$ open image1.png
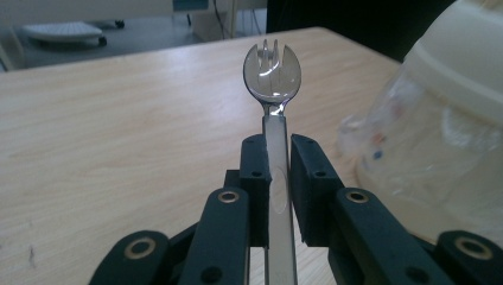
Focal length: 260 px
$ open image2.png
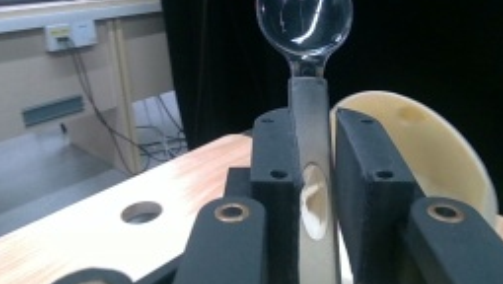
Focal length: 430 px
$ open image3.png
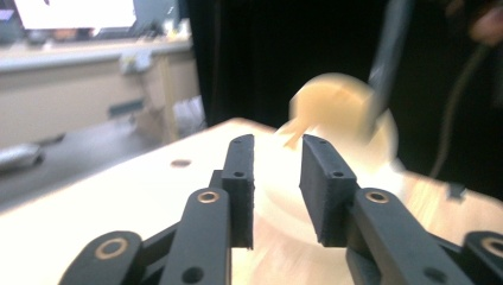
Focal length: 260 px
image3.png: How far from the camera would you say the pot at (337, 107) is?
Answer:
227 mm
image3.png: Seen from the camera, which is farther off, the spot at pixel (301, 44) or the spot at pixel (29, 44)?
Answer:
the spot at pixel (29, 44)
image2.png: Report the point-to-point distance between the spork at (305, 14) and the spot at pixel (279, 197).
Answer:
80 mm
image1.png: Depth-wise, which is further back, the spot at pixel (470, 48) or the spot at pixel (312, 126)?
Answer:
the spot at pixel (312, 126)
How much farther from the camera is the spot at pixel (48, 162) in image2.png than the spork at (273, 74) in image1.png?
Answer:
1803 mm
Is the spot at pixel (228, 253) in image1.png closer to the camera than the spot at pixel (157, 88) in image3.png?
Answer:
yes
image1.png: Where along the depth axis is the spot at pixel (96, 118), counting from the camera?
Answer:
298 mm
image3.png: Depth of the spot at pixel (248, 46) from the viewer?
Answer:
1339 mm
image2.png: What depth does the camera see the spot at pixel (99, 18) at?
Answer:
1523 mm
